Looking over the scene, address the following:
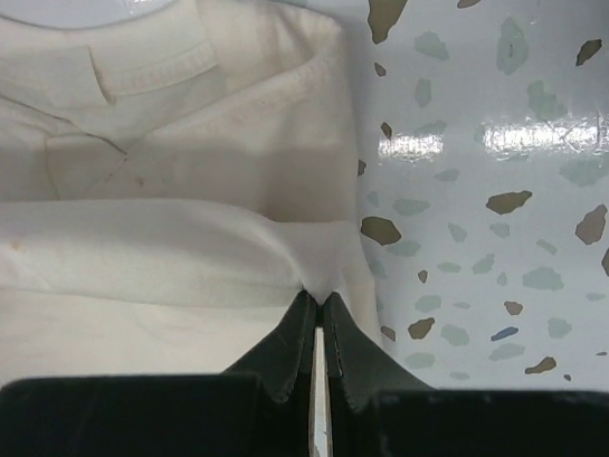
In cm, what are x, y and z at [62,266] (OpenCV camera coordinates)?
(-8.2, 1.3, 15.1)

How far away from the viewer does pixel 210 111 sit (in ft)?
0.67

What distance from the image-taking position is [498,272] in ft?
0.72

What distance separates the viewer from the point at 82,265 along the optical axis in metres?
0.15

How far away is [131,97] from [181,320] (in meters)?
0.12

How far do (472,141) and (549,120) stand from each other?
0.102 feet

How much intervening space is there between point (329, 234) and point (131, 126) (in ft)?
0.41

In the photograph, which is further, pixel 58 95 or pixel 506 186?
pixel 58 95

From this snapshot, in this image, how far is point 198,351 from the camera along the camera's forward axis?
270mm

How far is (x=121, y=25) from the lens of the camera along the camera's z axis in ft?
0.65

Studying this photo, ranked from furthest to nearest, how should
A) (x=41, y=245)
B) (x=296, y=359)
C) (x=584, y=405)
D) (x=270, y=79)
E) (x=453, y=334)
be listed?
(x=453, y=334)
(x=270, y=79)
(x=41, y=245)
(x=296, y=359)
(x=584, y=405)

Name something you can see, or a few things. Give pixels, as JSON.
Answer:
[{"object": "cloth", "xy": [160, 194]}]

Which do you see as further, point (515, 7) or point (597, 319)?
point (597, 319)

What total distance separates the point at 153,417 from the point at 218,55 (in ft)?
0.60

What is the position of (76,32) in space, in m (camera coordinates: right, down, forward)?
(-0.103, -0.089, 0.206)

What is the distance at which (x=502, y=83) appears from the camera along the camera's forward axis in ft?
0.57

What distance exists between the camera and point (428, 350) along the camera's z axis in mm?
261

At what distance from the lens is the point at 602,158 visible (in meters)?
0.18
